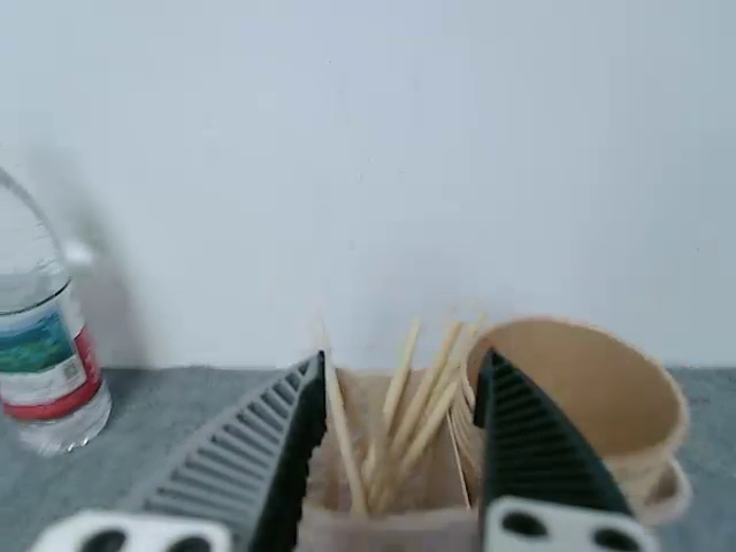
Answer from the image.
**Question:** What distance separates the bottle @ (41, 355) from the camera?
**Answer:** Approx. 33.9 centimeters

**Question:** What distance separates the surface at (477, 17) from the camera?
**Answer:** Approx. 30.7 centimeters

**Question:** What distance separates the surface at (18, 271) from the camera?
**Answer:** Approx. 33.6 centimeters

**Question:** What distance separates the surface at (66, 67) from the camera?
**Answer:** Approx. 31.7 centimeters

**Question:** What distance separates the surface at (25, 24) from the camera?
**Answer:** Approx. 30.7 centimeters

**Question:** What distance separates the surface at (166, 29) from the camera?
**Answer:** Approx. 30.5 centimeters

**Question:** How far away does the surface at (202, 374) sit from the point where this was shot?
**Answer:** Approx. 44.0 centimeters

